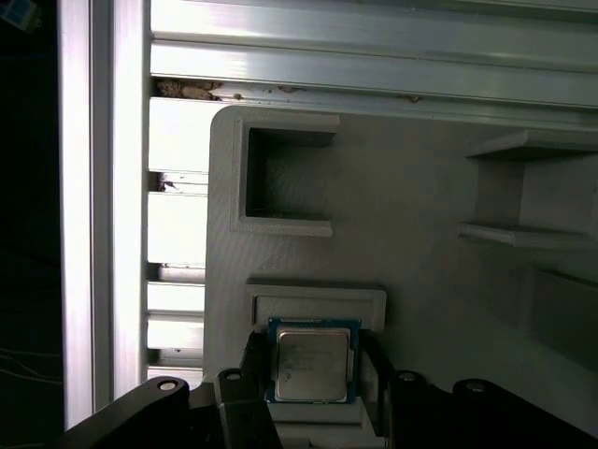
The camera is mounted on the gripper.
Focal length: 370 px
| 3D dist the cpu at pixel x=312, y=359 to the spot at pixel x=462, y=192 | 95 mm |
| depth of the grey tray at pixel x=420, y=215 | 158 mm |
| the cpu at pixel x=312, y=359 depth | 150 mm |
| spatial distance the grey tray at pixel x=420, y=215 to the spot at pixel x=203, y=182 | 95 mm |
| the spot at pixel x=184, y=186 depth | 162 mm |
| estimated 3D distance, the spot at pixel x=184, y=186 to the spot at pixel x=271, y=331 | 73 mm |
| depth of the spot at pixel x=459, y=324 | 165 mm |
